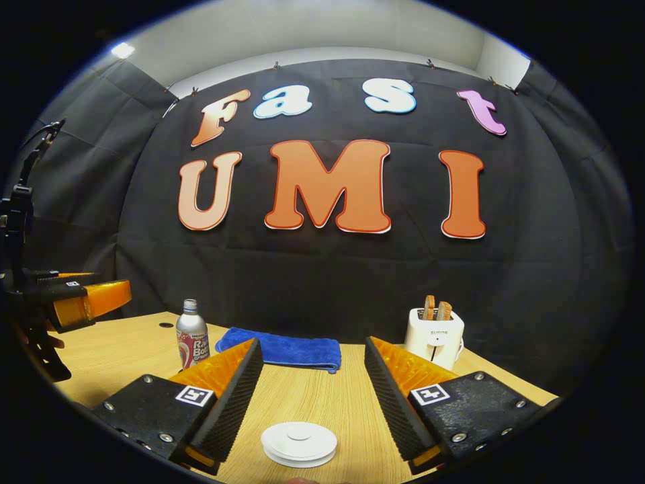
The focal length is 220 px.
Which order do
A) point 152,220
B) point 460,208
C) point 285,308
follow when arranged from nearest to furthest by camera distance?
point 460,208
point 285,308
point 152,220

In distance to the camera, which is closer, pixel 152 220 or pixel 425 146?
pixel 425 146

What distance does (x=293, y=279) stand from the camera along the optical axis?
620 millimetres

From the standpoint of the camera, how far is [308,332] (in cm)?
61.3

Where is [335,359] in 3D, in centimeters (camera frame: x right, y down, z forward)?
(3.8, 34.1, 47.4)

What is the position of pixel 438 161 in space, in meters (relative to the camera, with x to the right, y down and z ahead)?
(0.346, -0.271, 0.528)

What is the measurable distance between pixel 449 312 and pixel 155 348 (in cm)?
74.9

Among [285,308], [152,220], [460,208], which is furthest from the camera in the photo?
[152,220]

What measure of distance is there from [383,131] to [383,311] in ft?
2.033

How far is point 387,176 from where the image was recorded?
56.3 cm

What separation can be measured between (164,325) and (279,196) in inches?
25.26

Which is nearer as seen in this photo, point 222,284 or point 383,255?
point 383,255

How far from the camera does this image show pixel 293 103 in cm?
64.2

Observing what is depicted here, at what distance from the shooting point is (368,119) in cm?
58.0

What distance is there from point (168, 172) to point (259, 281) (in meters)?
0.672

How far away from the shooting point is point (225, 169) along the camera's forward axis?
0.657m

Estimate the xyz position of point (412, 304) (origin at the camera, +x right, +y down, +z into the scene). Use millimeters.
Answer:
(265, 206, 563)

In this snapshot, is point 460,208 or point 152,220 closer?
point 460,208

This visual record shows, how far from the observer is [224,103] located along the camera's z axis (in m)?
0.713

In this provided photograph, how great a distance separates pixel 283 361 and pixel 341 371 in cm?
14.8

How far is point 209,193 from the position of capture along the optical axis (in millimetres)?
667

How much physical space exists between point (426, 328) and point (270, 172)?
642 mm

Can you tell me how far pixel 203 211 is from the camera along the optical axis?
26.21 inches
